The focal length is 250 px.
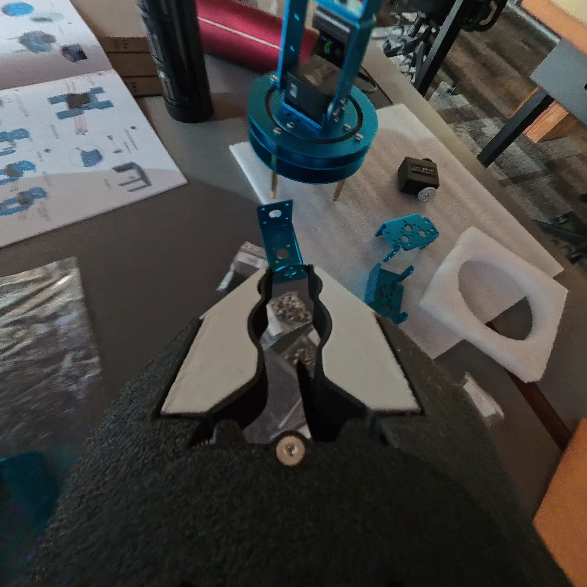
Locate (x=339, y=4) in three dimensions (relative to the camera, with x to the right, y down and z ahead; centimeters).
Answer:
(2.9, -17.9, 15.3)

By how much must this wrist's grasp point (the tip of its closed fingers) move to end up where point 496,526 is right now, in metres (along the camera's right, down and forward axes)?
(0.037, 0.057, -0.108)

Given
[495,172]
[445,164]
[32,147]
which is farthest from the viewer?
[495,172]

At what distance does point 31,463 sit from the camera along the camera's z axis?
0.159 meters

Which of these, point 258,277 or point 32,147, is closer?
point 258,277

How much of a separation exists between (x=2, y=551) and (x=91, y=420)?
0.074 meters

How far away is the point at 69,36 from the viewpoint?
312 mm

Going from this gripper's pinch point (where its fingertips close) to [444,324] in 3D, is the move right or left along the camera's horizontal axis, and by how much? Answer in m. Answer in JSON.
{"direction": "right", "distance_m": 0.148}

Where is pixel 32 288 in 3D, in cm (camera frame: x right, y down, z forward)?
(-21.8, -0.4, 20.6)

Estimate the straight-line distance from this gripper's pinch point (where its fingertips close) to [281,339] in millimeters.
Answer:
85

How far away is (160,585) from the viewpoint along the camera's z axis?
1.43 inches

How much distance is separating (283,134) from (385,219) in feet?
0.475

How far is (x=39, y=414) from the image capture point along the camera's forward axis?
0.571ft

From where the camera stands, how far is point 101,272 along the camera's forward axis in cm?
21.9

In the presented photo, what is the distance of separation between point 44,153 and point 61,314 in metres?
0.188

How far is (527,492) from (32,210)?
494 millimetres

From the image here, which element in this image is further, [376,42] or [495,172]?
[376,42]

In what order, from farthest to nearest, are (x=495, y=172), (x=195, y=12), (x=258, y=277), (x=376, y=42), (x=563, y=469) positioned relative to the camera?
(x=376, y=42), (x=495, y=172), (x=195, y=12), (x=563, y=469), (x=258, y=277)

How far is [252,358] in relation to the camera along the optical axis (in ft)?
0.254

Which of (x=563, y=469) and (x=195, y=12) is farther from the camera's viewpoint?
(x=195, y=12)

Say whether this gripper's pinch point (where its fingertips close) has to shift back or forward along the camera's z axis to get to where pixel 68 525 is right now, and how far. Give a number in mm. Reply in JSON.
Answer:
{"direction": "back", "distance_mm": 108}

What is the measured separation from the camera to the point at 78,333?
7.77 inches

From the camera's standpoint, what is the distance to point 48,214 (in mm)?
233

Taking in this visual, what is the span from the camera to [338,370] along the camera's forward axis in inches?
2.89

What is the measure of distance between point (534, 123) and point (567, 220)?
84.7 centimetres

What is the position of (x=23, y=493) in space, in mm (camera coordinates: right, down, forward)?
(-168, 125, 154)

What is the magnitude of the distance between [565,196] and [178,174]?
2292 mm
